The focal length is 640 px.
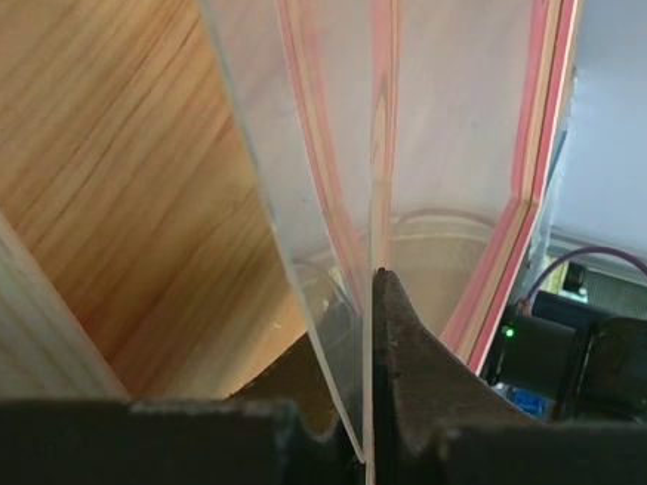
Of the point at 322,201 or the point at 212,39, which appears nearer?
the point at 212,39

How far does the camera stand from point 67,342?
0.294 ft

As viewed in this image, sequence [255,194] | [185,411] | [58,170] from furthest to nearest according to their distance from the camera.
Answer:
1. [255,194]
2. [58,170]
3. [185,411]

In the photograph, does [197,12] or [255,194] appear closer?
[197,12]

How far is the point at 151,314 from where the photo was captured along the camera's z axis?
0.107m

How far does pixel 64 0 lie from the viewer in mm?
74

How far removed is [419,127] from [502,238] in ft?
0.639

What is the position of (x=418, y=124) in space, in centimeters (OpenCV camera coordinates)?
(3.2, -3.9, 20.8)

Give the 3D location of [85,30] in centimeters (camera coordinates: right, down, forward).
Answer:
(-2.9, -2.6, 7.8)

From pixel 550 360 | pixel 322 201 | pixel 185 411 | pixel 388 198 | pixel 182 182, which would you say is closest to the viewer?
pixel 185 411

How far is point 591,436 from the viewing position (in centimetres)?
3.3

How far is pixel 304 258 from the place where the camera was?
0.148 metres

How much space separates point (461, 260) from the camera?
0.324 meters

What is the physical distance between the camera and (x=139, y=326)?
0.106 meters

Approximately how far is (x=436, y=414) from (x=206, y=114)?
0.199 ft

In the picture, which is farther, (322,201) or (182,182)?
(322,201)

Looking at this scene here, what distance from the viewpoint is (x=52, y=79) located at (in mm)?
76

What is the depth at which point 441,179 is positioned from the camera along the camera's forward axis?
0.830 feet

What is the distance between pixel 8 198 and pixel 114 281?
0.079 feet

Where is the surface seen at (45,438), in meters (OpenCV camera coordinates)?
(-0.014, 0.010, 0.034)

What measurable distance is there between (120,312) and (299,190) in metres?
0.054

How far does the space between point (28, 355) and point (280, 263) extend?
6.7 centimetres

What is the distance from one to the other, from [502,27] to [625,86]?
1.450 ft
